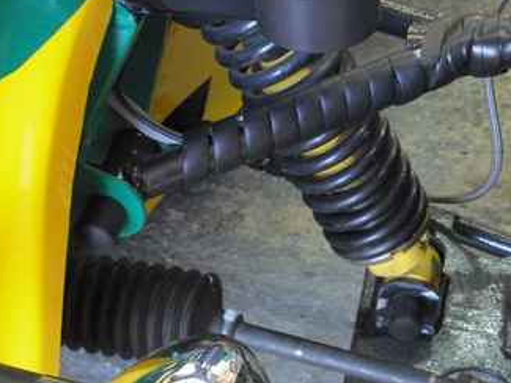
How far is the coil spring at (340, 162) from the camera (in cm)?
65.1
